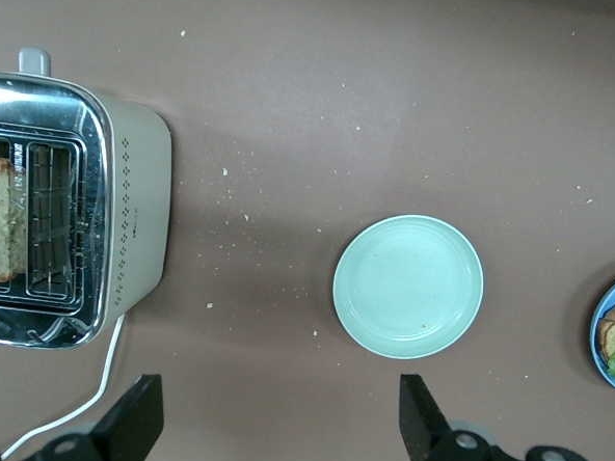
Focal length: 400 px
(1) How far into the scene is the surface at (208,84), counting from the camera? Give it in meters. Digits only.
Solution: 0.509
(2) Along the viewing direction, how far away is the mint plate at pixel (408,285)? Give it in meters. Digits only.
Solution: 0.548
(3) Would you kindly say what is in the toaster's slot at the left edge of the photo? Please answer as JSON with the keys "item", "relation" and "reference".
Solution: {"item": "slice of bread", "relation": "in", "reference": "toaster slot"}
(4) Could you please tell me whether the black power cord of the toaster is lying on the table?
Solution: The toaster's cord is lying on the table, but it is white rather than black.
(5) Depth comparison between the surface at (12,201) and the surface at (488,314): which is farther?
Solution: surface at (488,314)
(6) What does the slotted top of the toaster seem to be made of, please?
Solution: It seems to be made of shiny, polished metal.
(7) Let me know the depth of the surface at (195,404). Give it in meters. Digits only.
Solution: 0.587
